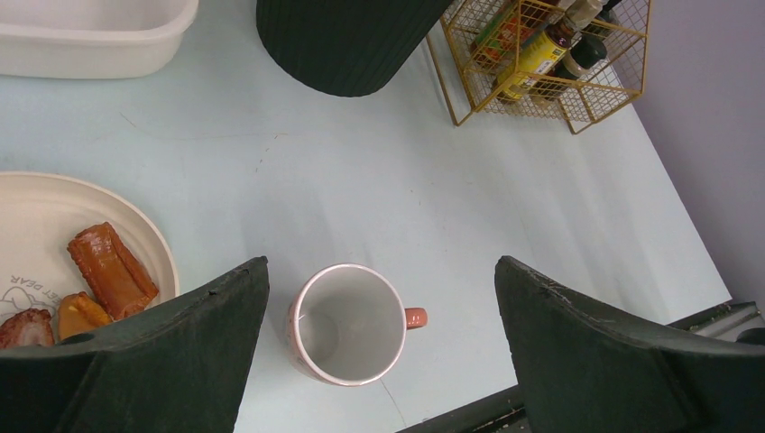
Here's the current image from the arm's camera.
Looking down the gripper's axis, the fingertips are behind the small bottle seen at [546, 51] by thirty-six centimetres.
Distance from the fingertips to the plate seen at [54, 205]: twenty-nine centimetres.
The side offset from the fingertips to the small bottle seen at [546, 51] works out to nineteen centimetres to the right.
